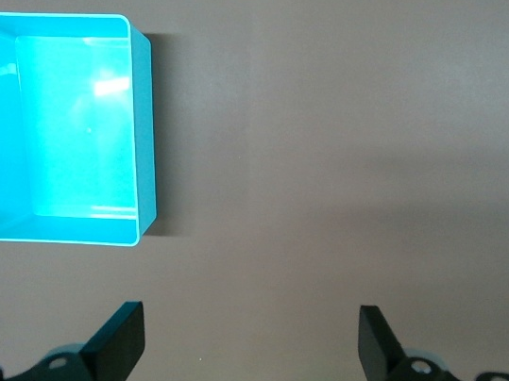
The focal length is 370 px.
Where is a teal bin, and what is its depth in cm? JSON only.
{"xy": [62, 145], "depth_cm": 61.6}
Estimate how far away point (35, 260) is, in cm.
65.7
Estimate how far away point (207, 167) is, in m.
0.61
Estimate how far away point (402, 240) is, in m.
0.63
